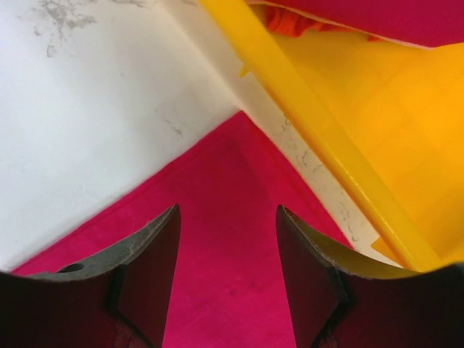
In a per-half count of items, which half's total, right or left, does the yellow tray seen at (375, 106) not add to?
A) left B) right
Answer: A
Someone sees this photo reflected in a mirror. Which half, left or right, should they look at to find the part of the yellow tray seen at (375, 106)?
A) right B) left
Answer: B
